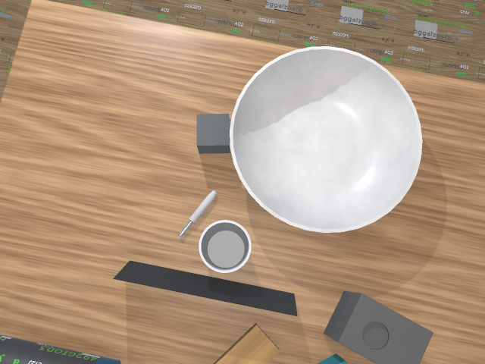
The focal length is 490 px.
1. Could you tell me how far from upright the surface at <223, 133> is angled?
90 degrees.
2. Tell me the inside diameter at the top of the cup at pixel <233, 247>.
4.1 cm.
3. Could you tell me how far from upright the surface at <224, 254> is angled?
90 degrees.
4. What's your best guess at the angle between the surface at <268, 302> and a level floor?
70 degrees.
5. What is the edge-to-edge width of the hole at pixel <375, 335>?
2.2 cm.
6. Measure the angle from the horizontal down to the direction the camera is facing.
79 degrees.
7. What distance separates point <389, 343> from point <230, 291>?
13.9 cm.
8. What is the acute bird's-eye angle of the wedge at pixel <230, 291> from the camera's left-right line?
11 degrees.
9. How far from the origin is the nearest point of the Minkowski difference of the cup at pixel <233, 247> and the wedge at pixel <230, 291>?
0.9 cm.
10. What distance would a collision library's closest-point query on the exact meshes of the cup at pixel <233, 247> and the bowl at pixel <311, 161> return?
2.5 cm.
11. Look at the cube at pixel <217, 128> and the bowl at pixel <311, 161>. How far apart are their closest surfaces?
0.5 cm.
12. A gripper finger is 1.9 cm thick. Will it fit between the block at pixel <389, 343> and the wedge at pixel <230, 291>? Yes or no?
Yes.
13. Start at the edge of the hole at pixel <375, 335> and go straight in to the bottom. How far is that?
0.3 cm.
